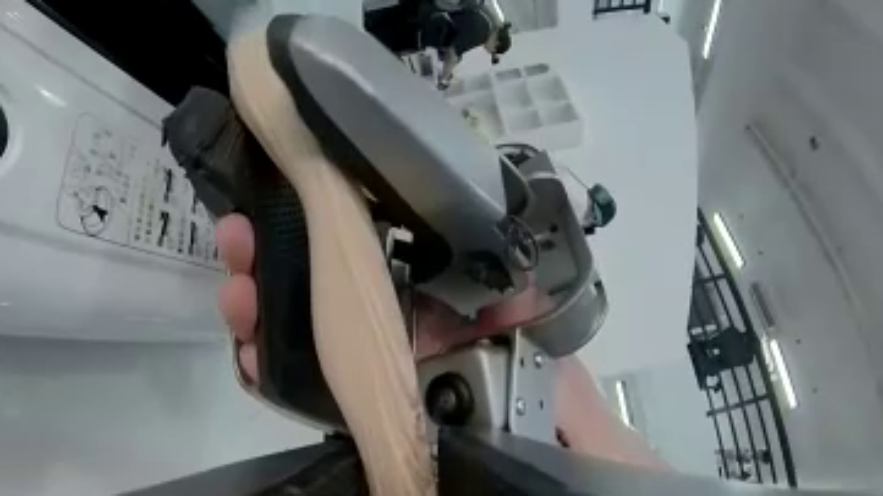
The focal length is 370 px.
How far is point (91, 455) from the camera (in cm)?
13.5
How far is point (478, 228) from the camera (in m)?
0.10
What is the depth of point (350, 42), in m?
0.08
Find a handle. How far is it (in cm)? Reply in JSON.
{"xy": [341, 279], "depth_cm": 9.7}
